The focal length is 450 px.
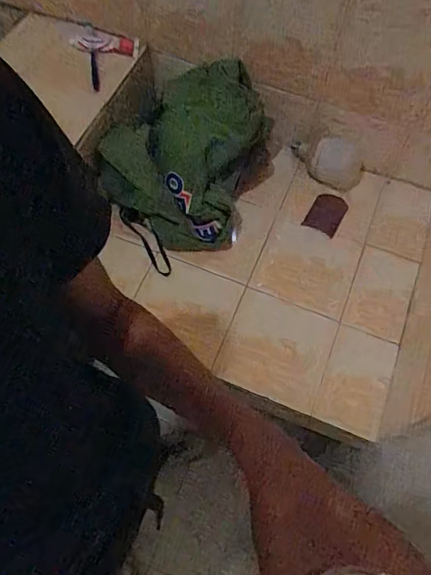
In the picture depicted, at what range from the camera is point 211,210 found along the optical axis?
3.043 ft

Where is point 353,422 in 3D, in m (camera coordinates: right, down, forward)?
(0.248, 0.243, 0.817)

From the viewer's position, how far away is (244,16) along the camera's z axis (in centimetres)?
89.8

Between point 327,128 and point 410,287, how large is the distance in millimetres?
389

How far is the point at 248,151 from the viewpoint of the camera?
0.941m

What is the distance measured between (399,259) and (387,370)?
260 millimetres

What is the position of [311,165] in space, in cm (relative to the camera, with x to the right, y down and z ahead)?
(22.6, -28.7, 107.1)

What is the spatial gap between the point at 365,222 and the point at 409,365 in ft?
1.116

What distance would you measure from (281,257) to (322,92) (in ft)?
1.168

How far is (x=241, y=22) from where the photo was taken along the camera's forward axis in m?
0.912

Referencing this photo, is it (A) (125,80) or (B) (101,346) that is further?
(A) (125,80)

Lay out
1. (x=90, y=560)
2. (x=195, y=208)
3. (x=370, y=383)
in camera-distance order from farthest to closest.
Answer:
(x=195, y=208), (x=370, y=383), (x=90, y=560)

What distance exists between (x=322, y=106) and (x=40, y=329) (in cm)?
78.4

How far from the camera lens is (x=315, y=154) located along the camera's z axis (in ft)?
3.450

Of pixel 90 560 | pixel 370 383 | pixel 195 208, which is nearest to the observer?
pixel 90 560

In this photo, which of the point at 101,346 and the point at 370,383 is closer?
the point at 101,346

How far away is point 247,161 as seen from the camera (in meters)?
0.951

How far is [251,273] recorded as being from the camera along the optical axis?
3.101ft

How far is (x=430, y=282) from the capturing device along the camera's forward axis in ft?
3.070

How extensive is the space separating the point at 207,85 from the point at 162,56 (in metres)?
0.128

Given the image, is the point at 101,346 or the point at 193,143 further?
the point at 193,143

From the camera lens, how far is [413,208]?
1023mm

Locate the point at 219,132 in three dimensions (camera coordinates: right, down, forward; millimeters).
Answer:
(9, -319, 936)
